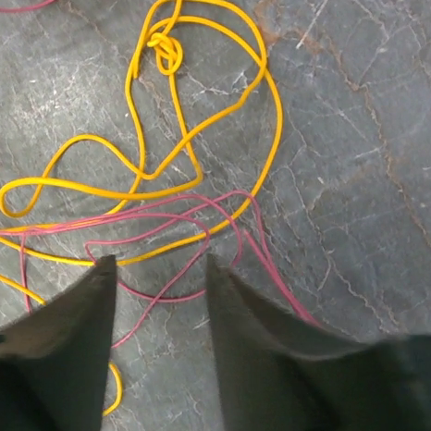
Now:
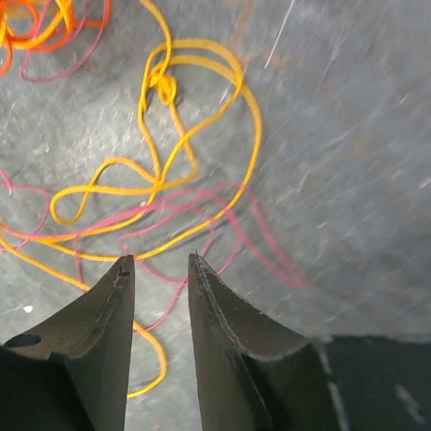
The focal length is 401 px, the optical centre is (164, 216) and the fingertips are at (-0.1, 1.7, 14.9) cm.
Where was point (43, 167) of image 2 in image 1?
out of view
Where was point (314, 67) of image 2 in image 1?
[355, 58]
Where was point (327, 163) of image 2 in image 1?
[350, 180]
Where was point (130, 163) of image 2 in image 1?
[106, 143]
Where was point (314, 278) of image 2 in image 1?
[311, 311]
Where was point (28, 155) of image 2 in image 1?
out of view
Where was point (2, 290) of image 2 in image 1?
out of view
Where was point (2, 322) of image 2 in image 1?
out of view
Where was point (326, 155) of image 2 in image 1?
[350, 171]
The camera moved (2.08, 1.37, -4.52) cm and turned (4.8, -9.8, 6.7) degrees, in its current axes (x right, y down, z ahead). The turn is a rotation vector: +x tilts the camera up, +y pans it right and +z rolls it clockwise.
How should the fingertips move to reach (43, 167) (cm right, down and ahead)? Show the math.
Match in image 1: out of view, so can't triangulate
Depth ~ 22.8 cm
Right of the camera = (x - centre x) * depth / focal length = (43 - 164) * 22.8 / 401 = -6.9 cm
Down from the camera = (y - centre y) * depth / focal length = (167 - 216) * 22.8 / 401 = -2.8 cm
From the fingertips = (right, down, depth) - fingertips = (-6.9, -2.8, 22.8) - (-0.1, 1.7, 14.9) = (-6.8, -4.5, 7.9) cm
Between the fingers? no
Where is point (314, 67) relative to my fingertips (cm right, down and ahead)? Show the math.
Match in image 1: (355, 58)
Lens distortion: small
With the camera's turn undone = (355, 58) rotated by (-4.8, 9.8, -6.7) degrees = (419, 56)
Parallax in x = 419 - 314 = 105 px
Pixels from centre = 419 - 164 = 255 px
Depth = (focal length * move right - pixels from centre * move ahead) / parallax = (401 * 2.08 - 255 * (-4.52)) / 105 = (834.08 - (-1152.6)) / 105 = 1986.68 / 105 = 18.9 cm
Right of the camera = (x - centre x) * depth / focal length = (314 - 164) * 18.9 / 401 = 7.1 cm
Down from the camera = (y - centre y) * depth / focal length = (67 - 216) * 18.9 / 401 = -7.0 cm
From the fingertips = (right, down, depth) - fingertips = (7.1, -7.0, 18.9) - (-0.1, 1.7, 14.9) = (7.2, -8.7, 4.0) cm
Between the fingers? no
